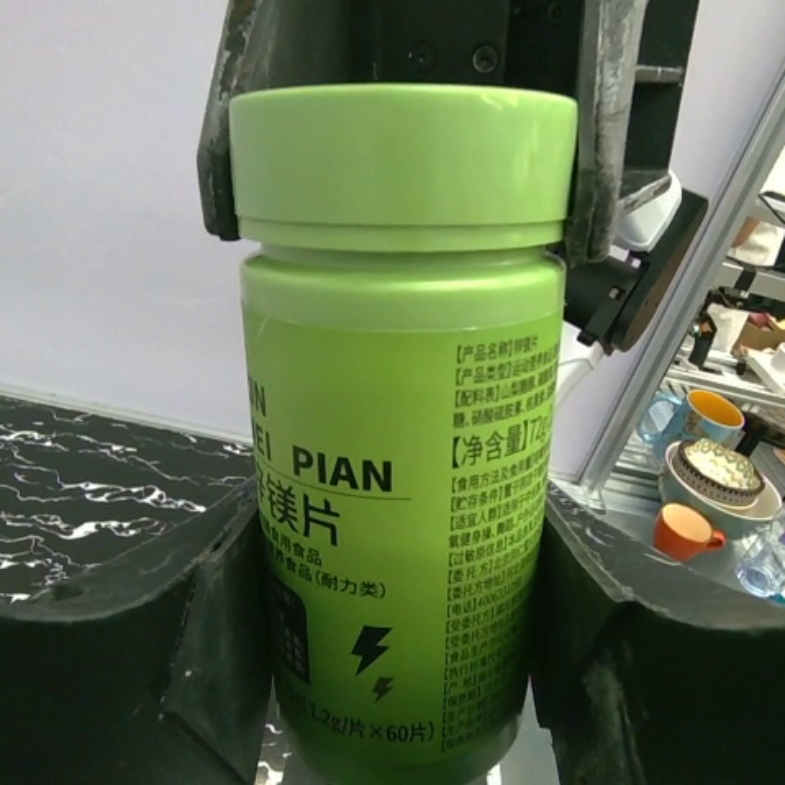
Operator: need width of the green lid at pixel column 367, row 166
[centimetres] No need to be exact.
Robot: The width of the green lid at pixel column 367, row 166 is 2 centimetres.
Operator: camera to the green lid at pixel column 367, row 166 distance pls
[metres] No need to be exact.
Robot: Looking through the camera, the green lid at pixel column 367, row 166 is about 0.07 metres away.
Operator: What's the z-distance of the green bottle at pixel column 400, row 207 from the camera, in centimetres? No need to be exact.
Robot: The distance from the camera to the green bottle at pixel column 400, row 207 is 7 centimetres.
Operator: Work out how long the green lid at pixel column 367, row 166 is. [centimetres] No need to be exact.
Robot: A ruler laid along the green lid at pixel column 367, row 166 would read about 4 centimetres.
